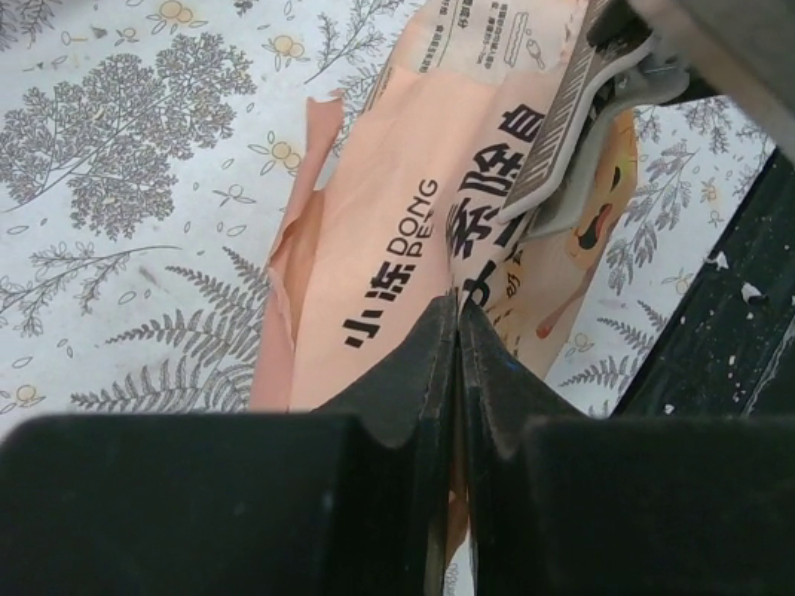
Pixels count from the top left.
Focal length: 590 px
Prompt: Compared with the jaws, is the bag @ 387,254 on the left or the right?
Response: Easy: left.

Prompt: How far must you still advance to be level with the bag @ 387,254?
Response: Around 1.3 inches to go.

